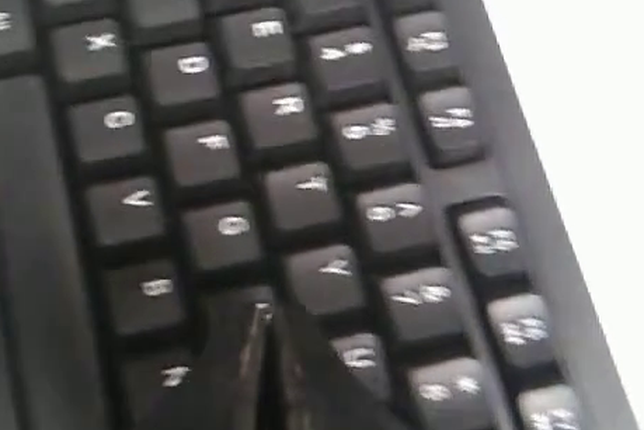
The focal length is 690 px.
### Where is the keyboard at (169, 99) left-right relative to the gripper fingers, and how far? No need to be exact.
2 centimetres to the left.

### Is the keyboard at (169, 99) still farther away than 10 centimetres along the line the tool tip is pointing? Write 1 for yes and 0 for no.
0

